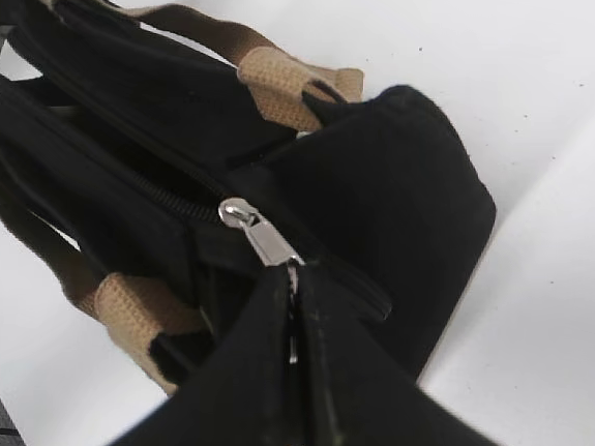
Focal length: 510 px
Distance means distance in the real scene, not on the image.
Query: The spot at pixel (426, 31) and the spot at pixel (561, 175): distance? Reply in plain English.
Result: They're about 12.3 centimetres apart.
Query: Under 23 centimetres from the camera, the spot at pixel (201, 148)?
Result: yes
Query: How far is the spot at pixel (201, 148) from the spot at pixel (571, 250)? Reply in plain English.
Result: 21.0 centimetres
